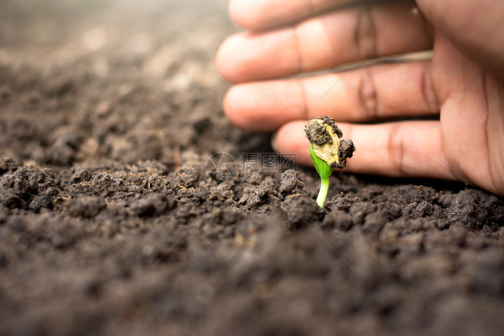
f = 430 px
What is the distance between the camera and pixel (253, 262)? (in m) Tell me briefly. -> Looks like 0.104 m.
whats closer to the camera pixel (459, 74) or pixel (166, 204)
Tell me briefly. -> Pixel (166, 204) is the nearer one.
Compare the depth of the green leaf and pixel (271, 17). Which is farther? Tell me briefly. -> Pixel (271, 17) is deeper.
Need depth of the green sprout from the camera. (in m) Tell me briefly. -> It's 0.144 m away.
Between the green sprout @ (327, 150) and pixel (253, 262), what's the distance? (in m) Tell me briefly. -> ~0.055 m
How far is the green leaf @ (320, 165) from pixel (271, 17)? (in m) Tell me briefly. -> The distance is about 0.079 m.
